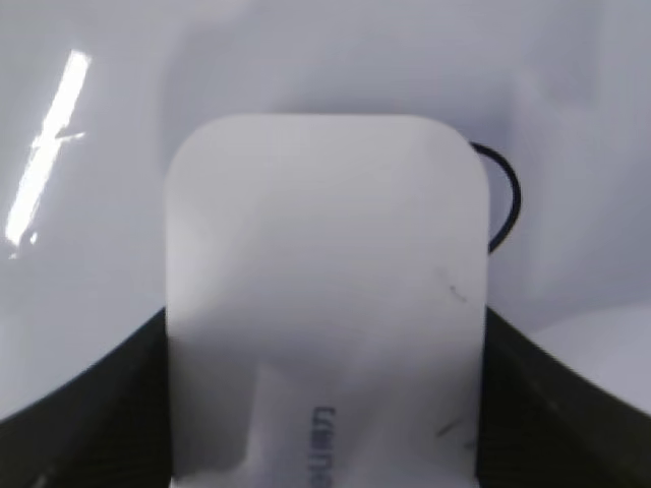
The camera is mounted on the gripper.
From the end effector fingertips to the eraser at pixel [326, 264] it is 31 millimeters.
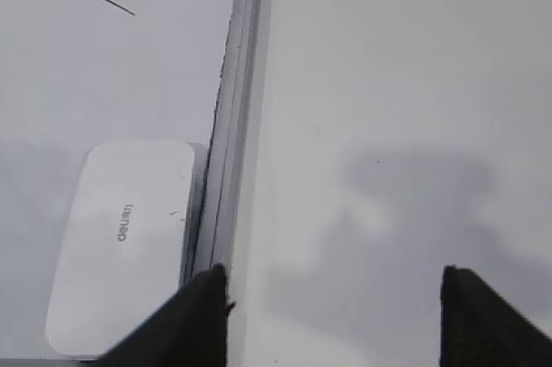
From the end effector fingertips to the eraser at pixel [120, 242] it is 200 millimeters.
